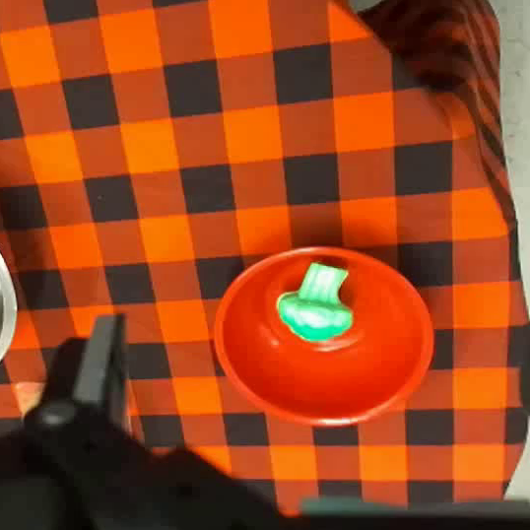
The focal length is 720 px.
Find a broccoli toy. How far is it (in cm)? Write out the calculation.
Location: (315, 302)
Opposite edges: (293, 334), (344, 281)
Size in the image = sqrt((344 - 293)^2 + (334 - 281)^2) = 74 px
Actual size: about 5.6 cm
Depth = focal length * actual size / size in the image = 720 * 5.6 / 74 = 54.5 cm
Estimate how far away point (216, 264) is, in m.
0.60
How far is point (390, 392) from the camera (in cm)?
56.8
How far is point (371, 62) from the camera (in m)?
0.50
